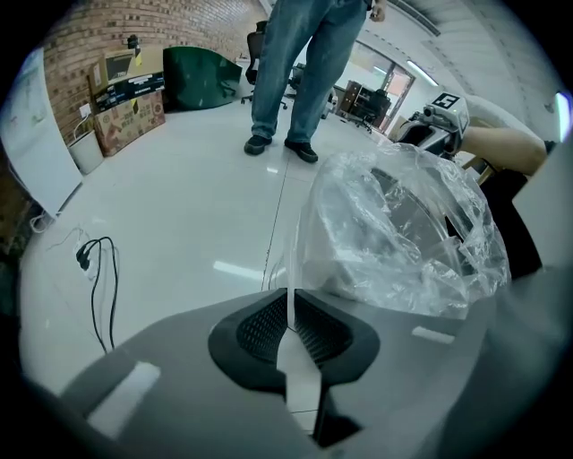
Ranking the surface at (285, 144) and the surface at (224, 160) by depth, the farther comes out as the surface at (285, 144).
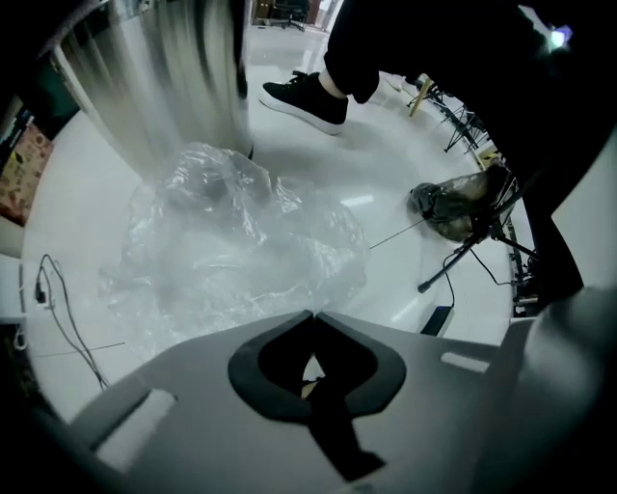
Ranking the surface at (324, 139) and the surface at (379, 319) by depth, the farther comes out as the surface at (324, 139).
